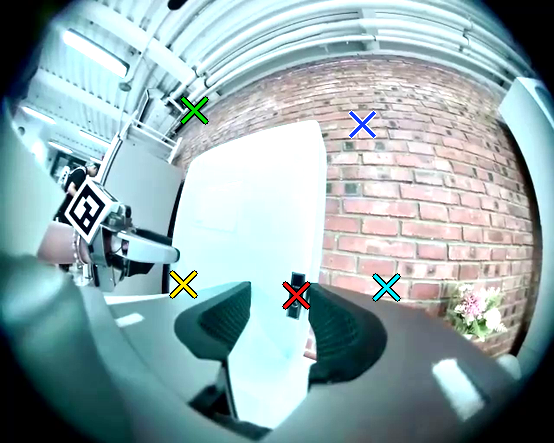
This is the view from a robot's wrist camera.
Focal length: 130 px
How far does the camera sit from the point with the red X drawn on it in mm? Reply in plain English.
It's about 88 mm away.
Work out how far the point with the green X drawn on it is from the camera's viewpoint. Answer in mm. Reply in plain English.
It's about 1444 mm away.
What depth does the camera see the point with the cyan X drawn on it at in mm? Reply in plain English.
The depth is 282 mm.
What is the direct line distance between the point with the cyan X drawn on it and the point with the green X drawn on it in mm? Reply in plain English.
Estimated: 2720 mm.
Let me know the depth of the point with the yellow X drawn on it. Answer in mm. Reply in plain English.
Roughly 138 mm from the viewpoint.
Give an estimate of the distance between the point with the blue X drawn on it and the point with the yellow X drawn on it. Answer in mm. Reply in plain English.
Estimated: 702 mm.
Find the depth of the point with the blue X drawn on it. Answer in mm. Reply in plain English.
402 mm from the camera.
